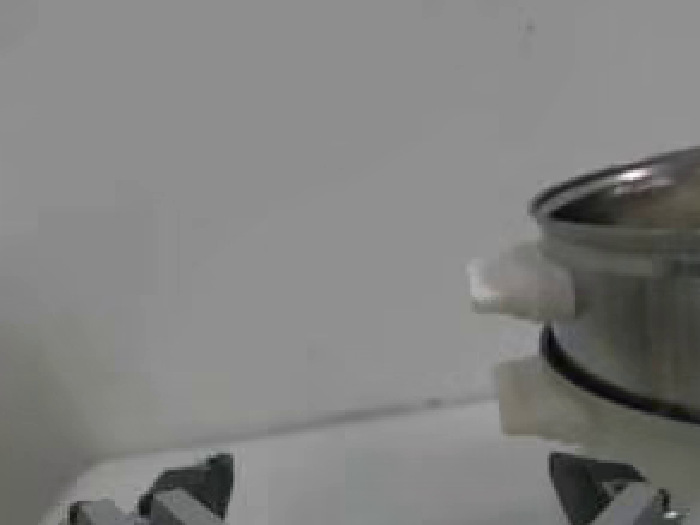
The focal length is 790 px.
what's the real distance the surface at (480, 5) to the surface at (51, 202)
(in cm)

42.0 cm

Work out how far the surface at (490, 324) is from the surface at (631, 111). (in cm)

22.5 cm

please estimate depth for the surface at (195, 260)
(in cm)

72.8 cm

Can you tell how far the surface at (631, 111) is from the camera? (in cm)

68.6 cm

What distance separates the surface at (212, 180) from the camera? (in cm)

71.3 cm

camera to the surface at (480, 5) distance pls
(in cm)

67.4 cm

Estimate the true distance between the surface at (188, 180) and the surface at (195, 260). (in cm)

7.3 cm

Tell me the distance from the viewpoint to the surface at (490, 324). (in cm)

72.9 cm

